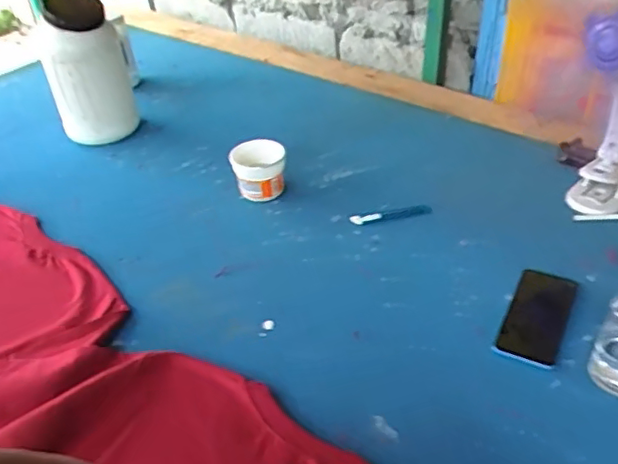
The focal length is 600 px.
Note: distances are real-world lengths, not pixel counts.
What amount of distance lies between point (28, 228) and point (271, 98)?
1.989ft

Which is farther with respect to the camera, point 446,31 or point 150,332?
point 446,31

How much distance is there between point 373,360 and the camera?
75.8 centimetres

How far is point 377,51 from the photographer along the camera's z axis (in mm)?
1599

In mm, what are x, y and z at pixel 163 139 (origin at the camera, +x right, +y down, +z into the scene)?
(-306, -195, 1255)

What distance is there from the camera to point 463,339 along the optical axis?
774 millimetres

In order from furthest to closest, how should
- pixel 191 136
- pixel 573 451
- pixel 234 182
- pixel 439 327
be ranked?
1. pixel 191 136
2. pixel 234 182
3. pixel 439 327
4. pixel 573 451

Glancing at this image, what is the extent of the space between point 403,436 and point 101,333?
41.3cm

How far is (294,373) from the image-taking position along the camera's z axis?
0.742 meters

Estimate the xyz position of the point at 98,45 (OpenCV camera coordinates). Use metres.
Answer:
(-0.408, -0.362, 1.155)

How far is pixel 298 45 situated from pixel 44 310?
1148 millimetres

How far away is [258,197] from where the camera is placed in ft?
3.382

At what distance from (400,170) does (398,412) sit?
537 mm

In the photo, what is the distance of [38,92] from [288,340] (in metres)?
0.933

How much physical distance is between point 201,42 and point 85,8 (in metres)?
0.548

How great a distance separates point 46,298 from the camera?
870 mm

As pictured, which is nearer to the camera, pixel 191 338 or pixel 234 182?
pixel 191 338

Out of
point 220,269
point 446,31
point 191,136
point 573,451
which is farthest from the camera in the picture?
point 446,31

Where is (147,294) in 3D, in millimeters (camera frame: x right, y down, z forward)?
(-242, 94, 892)

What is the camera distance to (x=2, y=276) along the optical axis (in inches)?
36.05

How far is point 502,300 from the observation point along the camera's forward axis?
82.3 centimetres

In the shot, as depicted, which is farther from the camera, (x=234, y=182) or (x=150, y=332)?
(x=234, y=182)

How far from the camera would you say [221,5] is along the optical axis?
1873 mm
